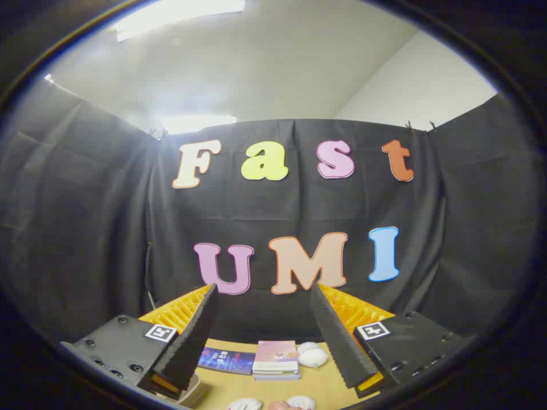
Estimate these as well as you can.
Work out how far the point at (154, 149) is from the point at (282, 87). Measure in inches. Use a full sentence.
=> The distance from the point at (154, 149) to the point at (282, 87) is 68.5 inches.
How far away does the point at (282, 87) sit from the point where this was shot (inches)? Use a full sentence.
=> Judging by eye, the point at (282, 87) is 74.4 inches from the camera.
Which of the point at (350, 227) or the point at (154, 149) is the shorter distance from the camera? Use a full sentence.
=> Measured from the camera, the closer of the point at (350, 227) and the point at (154, 149) is the point at (350, 227).
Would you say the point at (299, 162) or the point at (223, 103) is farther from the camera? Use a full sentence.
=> Measured from the camera, the farther of the point at (299, 162) and the point at (223, 103) is the point at (223, 103).
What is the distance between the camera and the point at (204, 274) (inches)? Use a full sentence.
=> The range from the camera to the point at (204, 274) is 34.3 inches.
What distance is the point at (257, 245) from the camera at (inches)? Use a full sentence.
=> The estimated depth of the point at (257, 245) from the camera is 34.4 inches.
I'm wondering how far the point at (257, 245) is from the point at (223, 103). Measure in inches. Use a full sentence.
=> Going straight from the point at (223, 103) to the point at (257, 245) covers 90.4 inches.
